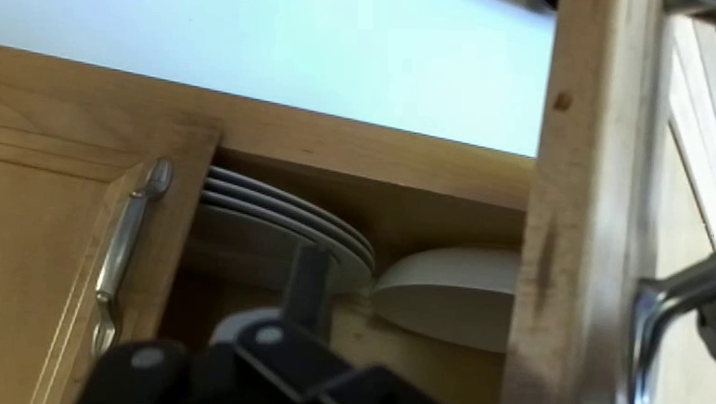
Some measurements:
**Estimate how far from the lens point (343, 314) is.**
0.714 m

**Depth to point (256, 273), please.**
0.658 m

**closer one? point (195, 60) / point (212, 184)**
Point (212, 184)

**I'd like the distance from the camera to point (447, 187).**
0.459 m

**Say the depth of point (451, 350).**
0.702 m

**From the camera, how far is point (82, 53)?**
0.851 m

